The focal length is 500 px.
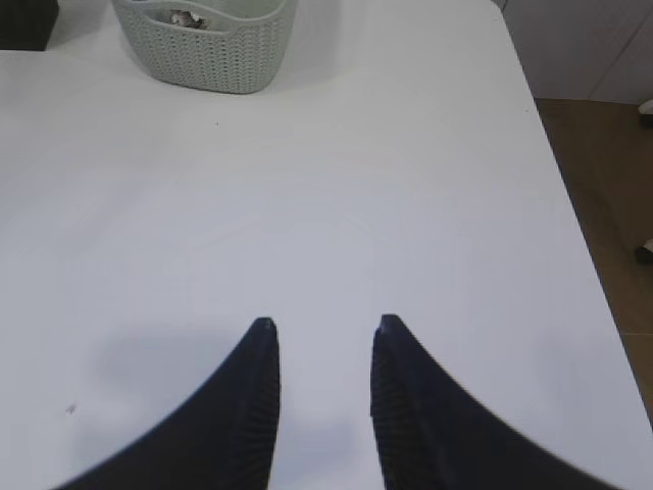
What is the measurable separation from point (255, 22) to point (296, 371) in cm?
27.0

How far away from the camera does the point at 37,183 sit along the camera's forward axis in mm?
403

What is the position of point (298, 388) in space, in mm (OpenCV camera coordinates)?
(-20, 110, 338)

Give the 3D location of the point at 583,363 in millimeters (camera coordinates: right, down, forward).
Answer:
(186, 101, 369)

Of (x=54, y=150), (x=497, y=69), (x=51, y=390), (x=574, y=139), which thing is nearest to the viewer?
(x=51, y=390)

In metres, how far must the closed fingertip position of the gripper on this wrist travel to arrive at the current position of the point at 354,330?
0.25

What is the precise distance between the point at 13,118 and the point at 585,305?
0.50 m

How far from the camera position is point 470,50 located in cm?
55.9

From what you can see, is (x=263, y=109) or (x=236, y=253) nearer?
(x=236, y=253)

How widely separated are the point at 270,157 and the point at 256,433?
0.37 m

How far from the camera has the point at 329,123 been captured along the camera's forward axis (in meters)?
0.47

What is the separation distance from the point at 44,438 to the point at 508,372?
1.006ft

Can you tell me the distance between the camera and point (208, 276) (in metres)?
0.38

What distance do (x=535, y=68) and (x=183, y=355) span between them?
146.9cm

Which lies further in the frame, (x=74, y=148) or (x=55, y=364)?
(x=74, y=148)

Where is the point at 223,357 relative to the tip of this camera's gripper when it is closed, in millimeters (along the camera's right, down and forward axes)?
(-70, 65, 223)

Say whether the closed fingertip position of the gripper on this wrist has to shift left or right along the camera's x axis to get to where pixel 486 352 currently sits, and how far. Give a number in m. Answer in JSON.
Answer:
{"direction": "right", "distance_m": 0.116}

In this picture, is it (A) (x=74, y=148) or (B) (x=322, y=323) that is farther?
(A) (x=74, y=148)

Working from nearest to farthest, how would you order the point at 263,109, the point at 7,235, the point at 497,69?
the point at 7,235 < the point at 263,109 < the point at 497,69

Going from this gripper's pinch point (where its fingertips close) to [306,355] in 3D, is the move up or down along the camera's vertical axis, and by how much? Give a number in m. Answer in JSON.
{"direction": "down", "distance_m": 0.066}

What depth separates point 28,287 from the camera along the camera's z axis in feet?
1.17

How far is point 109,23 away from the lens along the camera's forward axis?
0.52 metres

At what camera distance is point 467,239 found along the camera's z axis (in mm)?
418

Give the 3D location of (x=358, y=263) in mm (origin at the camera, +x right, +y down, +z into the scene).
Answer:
(24, 31, 394)

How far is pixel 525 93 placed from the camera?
528 mm

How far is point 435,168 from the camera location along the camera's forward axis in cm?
45.7

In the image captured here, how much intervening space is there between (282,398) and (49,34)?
0.42m
